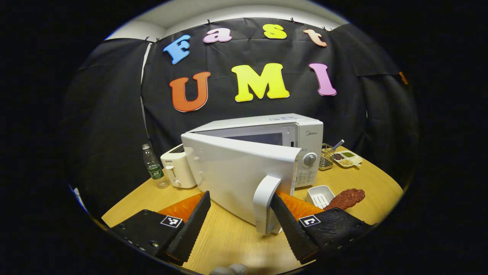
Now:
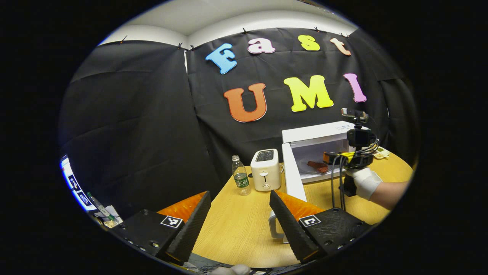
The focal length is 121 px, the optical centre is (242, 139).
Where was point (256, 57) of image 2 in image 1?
[209, 46]
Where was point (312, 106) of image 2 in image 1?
[260, 96]
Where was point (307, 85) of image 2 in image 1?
[258, 73]
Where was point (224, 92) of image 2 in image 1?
[170, 81]
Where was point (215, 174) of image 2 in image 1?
hidden
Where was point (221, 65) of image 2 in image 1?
[174, 55]
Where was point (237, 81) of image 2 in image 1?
[185, 70]
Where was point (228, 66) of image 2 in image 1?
[180, 56]
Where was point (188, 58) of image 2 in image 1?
[151, 50]
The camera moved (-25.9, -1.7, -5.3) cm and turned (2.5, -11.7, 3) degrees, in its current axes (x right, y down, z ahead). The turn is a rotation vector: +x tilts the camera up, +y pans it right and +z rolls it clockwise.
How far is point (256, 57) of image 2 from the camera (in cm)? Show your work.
In image 1: (209, 46)
Lens distortion: too large to triangulate
Depth by eye ~ 75.1 cm
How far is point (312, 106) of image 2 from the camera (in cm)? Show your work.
In image 1: (260, 96)
Lens distortion: too large to triangulate
Depth by eye ~ 75.5 cm
